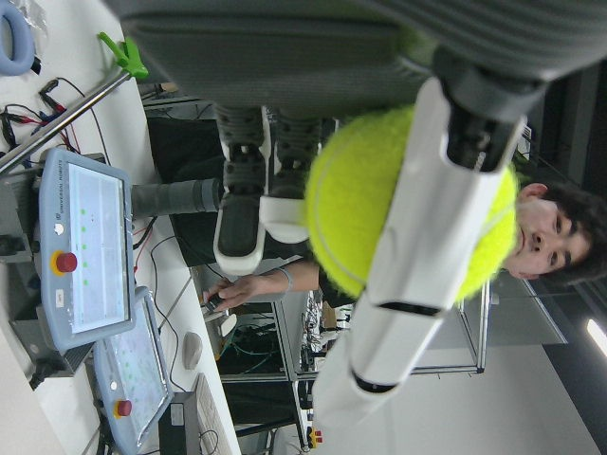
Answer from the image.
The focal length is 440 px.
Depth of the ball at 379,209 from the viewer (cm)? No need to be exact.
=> Around 10 cm
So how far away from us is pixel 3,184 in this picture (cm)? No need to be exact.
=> Around 56 cm
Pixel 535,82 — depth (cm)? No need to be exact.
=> Around 7 cm
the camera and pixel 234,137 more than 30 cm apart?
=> No
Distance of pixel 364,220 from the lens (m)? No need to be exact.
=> Around 0.10 m
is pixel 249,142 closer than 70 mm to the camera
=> No
